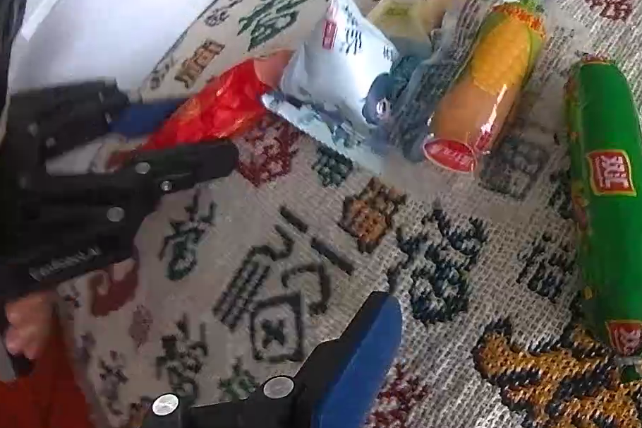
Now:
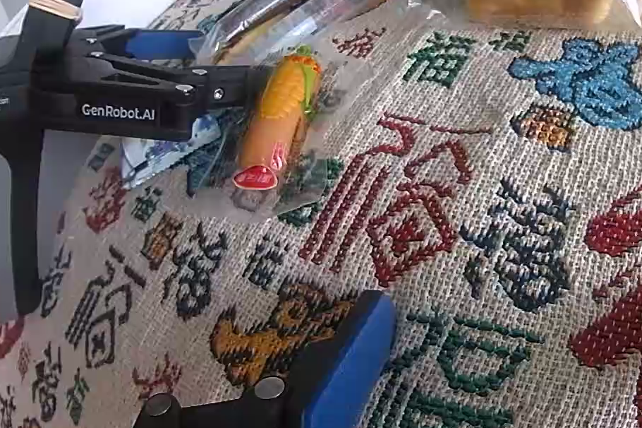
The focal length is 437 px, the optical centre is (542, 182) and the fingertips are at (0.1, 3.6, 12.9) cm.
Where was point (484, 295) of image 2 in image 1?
out of view
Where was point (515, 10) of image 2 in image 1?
out of view
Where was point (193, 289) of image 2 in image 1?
[437, 287]
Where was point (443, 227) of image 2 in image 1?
out of view
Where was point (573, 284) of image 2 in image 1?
out of view
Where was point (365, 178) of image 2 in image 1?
out of view
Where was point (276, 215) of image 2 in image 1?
[555, 210]
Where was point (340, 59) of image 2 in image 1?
[593, 17]
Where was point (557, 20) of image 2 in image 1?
out of view
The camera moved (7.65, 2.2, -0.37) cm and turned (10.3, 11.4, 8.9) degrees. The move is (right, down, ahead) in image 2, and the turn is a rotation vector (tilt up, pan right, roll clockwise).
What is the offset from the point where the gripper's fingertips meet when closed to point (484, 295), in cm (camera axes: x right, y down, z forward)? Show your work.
Match in image 1: out of view, so can't triangulate
Estimated depth ≈ 11.9 cm
Right of the camera = (x - centre x) · depth / focal length = (484 - 542) · 11.9 / 437 = -1.6 cm
Down from the camera = (y - centre y) · depth / focal length = (295 - 182) · 11.9 / 437 = 3.1 cm
Offset = (right, down, depth) - fingertips = (-1.6, 3.1, 11.9) - (0.1, 3.6, 12.9) = (-1.7, -0.5, -1.0) cm
Between the fingers? yes
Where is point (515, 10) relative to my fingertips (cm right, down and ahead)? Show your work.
Match in image 1: out of view, so can't triangulate
Estimated depth ≈ 18.3 cm
Right of the camera ≈ -1.2 cm
Down from the camera ≈ -7.6 cm
Offset = (right, down, depth) - fingertips = (-1.2, -7.6, 18.3) - (0.1, 3.6, 12.9) = (-1.3, -11.2, 5.4) cm
Between the fingers? no
